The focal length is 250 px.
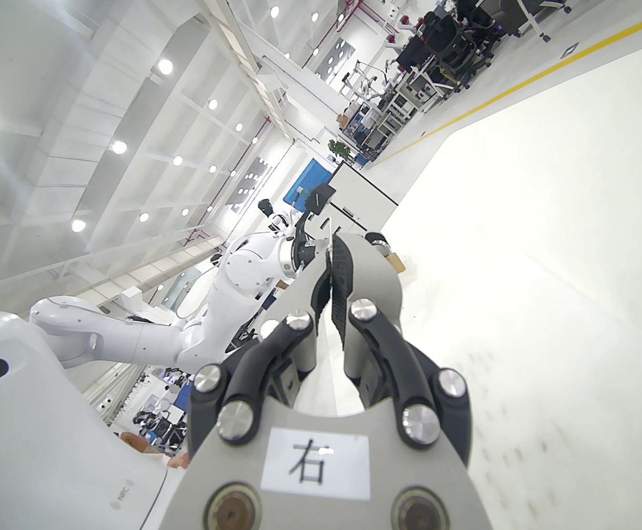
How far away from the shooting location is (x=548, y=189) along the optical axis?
10.02 inches

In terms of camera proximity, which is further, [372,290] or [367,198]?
[367,198]

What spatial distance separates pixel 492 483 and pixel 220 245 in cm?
685.8

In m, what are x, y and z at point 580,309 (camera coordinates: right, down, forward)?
(0.187, 0.033, 0.170)

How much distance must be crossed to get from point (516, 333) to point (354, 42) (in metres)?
7.65

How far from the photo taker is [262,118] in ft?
19.75

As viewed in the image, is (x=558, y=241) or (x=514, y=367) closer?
(x=514, y=367)

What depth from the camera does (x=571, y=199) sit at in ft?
0.73

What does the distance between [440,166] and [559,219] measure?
0.39 m

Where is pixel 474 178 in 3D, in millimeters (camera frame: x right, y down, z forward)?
(256, -142, 399)

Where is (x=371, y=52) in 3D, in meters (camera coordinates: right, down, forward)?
(1.229, -5.095, 5.544)

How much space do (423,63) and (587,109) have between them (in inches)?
188.91

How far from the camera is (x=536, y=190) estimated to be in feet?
0.88

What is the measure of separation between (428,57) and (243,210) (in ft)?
16.17

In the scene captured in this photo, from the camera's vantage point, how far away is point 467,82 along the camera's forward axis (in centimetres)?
364.0

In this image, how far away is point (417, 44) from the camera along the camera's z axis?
11.535 feet

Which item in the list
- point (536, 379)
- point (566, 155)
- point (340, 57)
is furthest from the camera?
point (340, 57)

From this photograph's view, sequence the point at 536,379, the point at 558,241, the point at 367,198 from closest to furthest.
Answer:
the point at 536,379 → the point at 558,241 → the point at 367,198

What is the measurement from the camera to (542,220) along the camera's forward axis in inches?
9.51

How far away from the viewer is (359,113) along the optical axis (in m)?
5.37

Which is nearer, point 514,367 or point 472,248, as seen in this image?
point 514,367

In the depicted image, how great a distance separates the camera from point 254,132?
604.2 centimetres

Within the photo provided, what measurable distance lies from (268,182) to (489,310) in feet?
21.45
